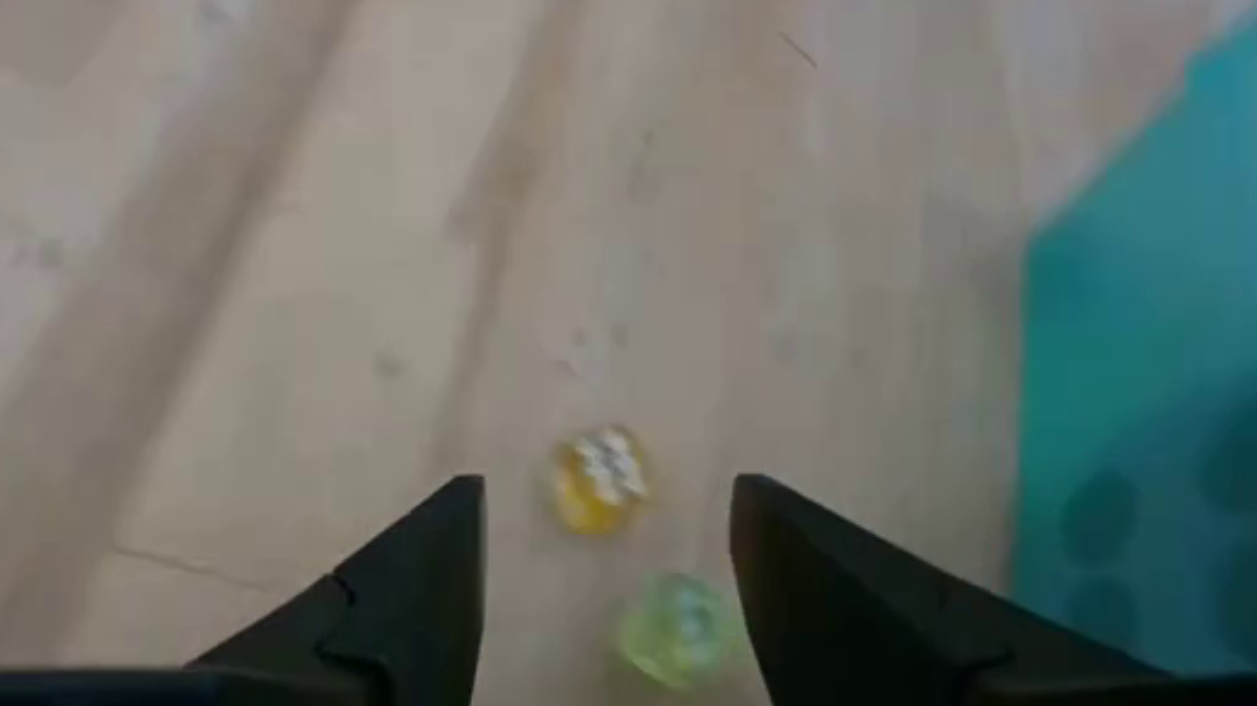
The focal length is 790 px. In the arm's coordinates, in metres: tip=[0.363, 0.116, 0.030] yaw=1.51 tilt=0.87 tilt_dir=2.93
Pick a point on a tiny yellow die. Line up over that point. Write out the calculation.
Tiny yellow die: pixel (600, 479)
Going straight down, the gripper lands at: (560, 560)
Error right in the picture ≈ 0.008 m
Error up in the picture ≈ 0.016 m
Picture right, in the arm's axes = (cos(yaw), sin(yaw)) = (cos(1.51), sin(1.51)) = (0.061, 0.998)
Picture up, in the arm's axes = (-sin(yaw), cos(yaw)) = (-0.998, 0.061)
Move = error right × picture right + error up × picture up = 0.008 × (0.061, 0.998) + 0.016 × (-0.998, 0.061) = (-0.015, 0.009) m
Goal = tip + move = (0.363, 0.116) + (-0.015, 0.009) = (0.348, 0.125) m
Distance to move = √((-0.015)² + 0.009²) = 0.017 m
Already lined up (within 0.02 m)? 0.017 < 0.02, so yes
